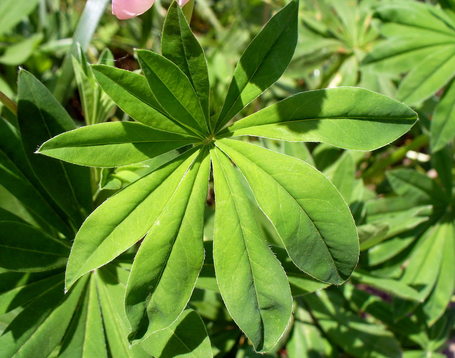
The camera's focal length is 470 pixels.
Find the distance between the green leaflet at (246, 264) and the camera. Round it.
It's about 12 cm away.

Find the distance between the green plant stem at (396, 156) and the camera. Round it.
It's about 23 cm away.

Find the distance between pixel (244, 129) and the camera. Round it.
It's about 13 cm away.

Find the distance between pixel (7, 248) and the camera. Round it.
It's about 13 cm away.

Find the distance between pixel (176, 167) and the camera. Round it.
It's about 12 cm away.

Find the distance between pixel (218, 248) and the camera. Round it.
It's about 12 cm away.

